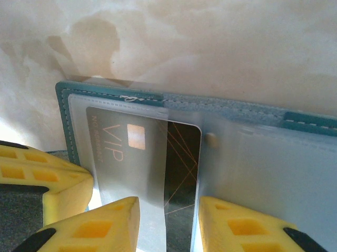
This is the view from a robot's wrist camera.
1. Please report the distance between the lens and the dark VIP card at pixel x=181, y=157.
[A] 24 millimetres
[B] 45 millimetres
[C] 157 millimetres
[D] 84 millimetres
D
2. What vertical offset, in the gripper frame, lies between the dark VIP card at pixel x=181, y=157 and the gripper's approach axis?
[A] up by 25 millimetres
[B] down by 25 millimetres
A
3. Quick one: lateral offset from the jaws to the dark VIP card at pixel x=181, y=157? No need to be exact.
right by 5 millimetres
